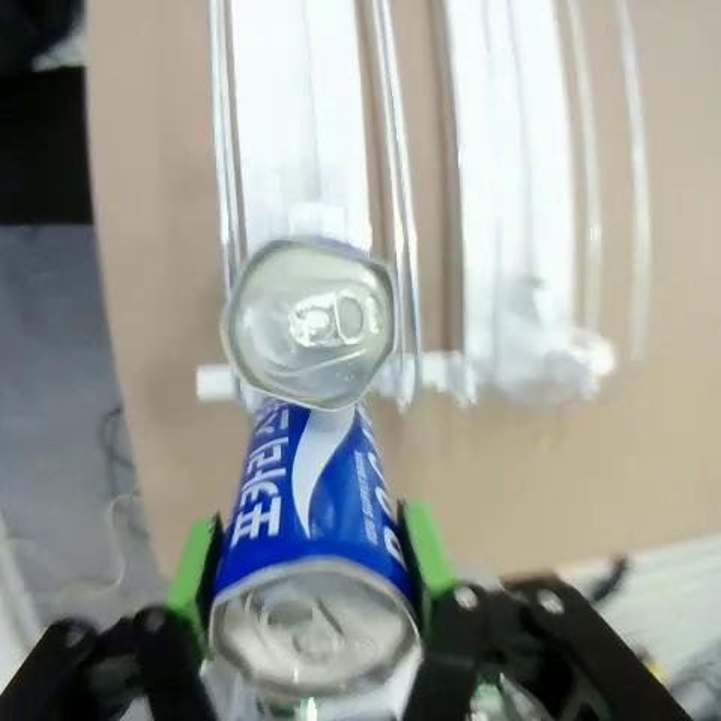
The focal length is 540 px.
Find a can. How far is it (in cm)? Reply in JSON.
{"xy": [313, 619], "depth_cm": 11.6}
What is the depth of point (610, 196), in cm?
27.1
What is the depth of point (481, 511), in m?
0.336
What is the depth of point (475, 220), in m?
0.274
